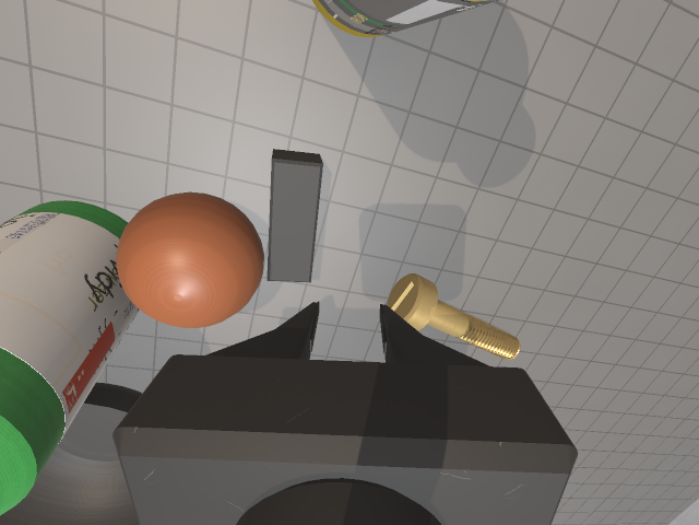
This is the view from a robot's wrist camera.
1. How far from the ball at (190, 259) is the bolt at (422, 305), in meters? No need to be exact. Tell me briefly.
Best guess: 0.11 metres.
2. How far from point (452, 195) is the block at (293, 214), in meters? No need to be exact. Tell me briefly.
Best guess: 0.09 metres.
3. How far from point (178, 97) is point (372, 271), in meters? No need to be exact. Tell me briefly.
Best guess: 0.12 metres.
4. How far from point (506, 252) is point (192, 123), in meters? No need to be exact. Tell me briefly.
Best guess: 0.18 metres.
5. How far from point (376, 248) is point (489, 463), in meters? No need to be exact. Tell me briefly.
Best guess: 0.14 metres.
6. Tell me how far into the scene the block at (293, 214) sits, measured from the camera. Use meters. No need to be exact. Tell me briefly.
0.16 metres or so.
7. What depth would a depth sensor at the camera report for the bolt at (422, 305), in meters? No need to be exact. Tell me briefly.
Roughly 0.18 metres from the viewpoint.
